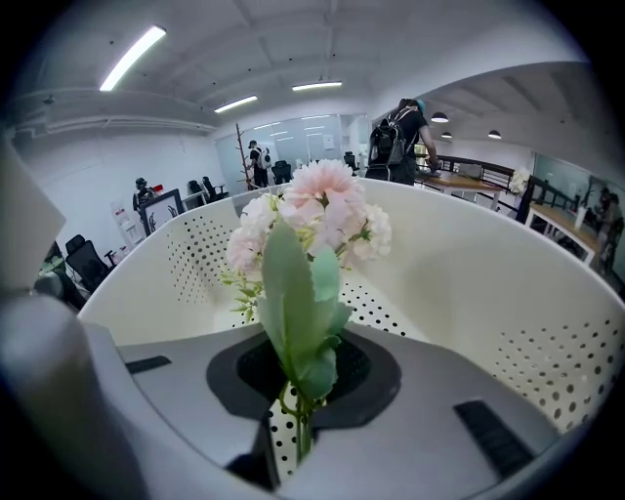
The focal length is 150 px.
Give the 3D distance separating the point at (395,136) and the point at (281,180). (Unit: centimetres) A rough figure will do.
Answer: Approx. 327 cm
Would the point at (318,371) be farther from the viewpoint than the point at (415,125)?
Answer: No
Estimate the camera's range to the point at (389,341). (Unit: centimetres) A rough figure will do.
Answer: Approx. 6 cm
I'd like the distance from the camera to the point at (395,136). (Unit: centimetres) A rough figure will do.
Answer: Approx. 96 cm
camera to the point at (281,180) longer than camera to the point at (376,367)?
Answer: Yes
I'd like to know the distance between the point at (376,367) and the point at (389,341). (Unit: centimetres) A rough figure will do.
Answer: Approx. 2 cm
